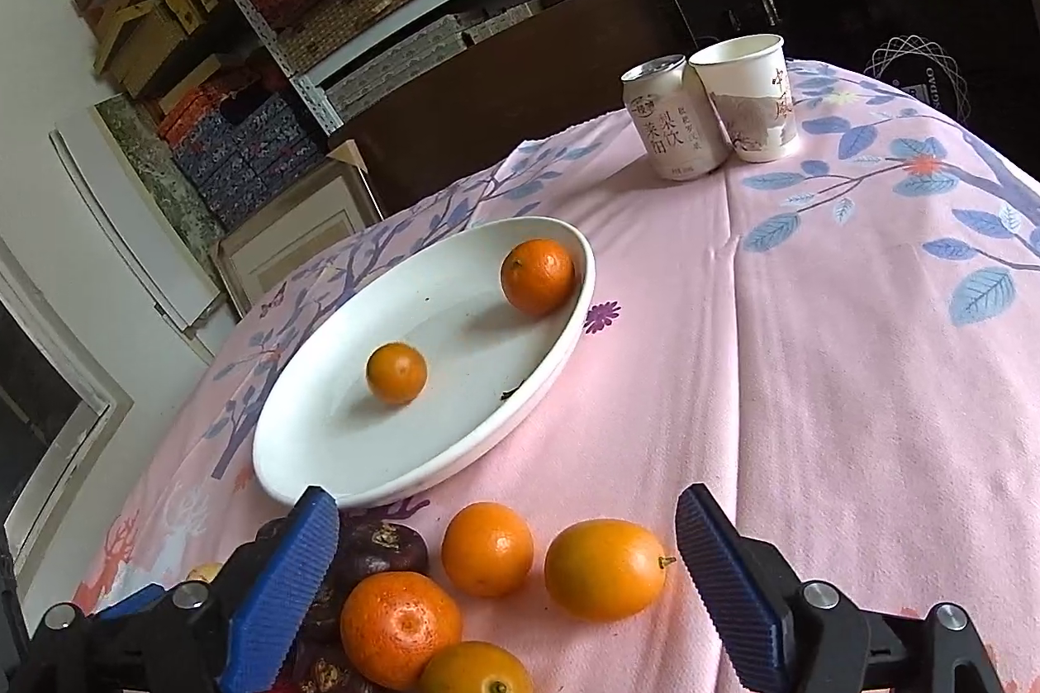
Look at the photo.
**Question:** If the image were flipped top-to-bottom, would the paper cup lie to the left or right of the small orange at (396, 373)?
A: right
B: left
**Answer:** A

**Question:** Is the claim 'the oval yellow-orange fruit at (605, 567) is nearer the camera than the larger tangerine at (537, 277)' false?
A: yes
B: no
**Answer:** B

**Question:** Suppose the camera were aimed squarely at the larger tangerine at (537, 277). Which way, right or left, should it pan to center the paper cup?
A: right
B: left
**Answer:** A

